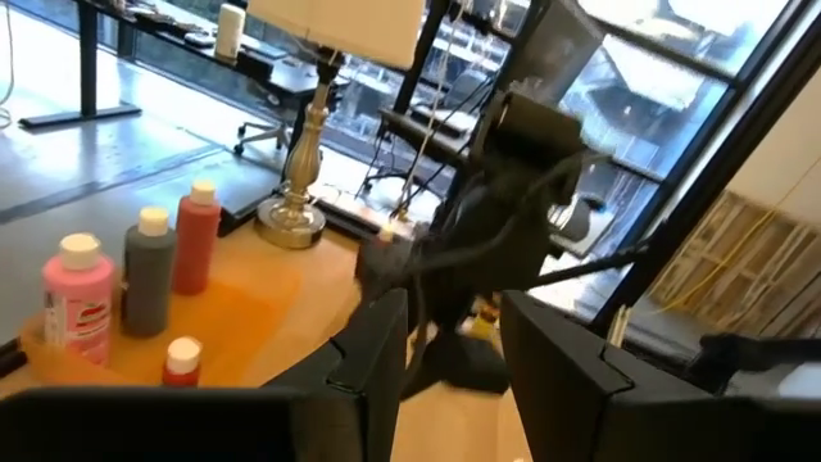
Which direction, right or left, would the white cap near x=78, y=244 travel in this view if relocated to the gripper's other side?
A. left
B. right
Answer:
B
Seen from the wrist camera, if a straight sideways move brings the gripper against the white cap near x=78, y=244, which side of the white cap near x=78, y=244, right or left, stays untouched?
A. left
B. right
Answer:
A
